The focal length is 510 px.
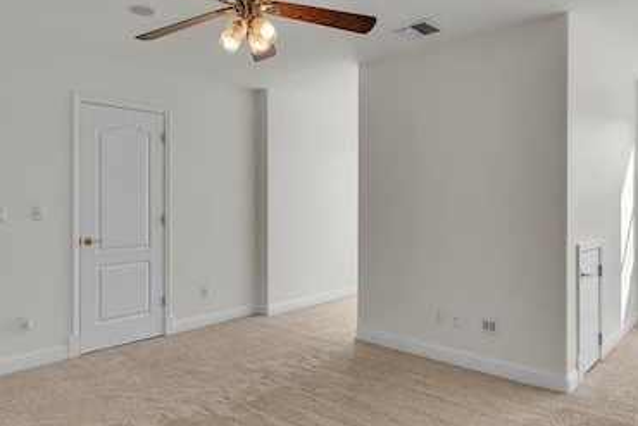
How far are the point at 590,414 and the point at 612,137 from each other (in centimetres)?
252

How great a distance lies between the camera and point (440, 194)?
4174 mm

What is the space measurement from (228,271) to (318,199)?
1.52 metres

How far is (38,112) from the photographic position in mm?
3873

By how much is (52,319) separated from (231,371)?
1549 millimetres

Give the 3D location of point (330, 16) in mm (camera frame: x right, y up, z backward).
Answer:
(46, 915, -2343)

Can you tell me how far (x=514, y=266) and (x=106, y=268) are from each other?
11.0 feet

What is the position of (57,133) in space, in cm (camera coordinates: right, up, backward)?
(-214, 65, -399)

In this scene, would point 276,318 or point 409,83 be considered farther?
point 276,318

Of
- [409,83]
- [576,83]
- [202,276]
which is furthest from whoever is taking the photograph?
[202,276]

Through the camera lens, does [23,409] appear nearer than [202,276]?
Yes

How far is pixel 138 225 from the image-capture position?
15.1ft

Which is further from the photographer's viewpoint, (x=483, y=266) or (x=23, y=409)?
(x=483, y=266)

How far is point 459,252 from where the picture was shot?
13.4 ft

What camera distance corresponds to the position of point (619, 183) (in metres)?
4.84

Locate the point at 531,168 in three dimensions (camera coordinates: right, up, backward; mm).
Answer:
(1497, 321, -3685)

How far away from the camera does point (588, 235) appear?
399cm

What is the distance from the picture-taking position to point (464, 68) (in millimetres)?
3988

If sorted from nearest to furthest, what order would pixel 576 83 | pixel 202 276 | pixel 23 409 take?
pixel 23 409
pixel 576 83
pixel 202 276

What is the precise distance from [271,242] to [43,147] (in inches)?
100

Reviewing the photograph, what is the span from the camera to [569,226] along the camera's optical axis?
358 cm

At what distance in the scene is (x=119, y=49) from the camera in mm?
3987

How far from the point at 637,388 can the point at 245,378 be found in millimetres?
2708
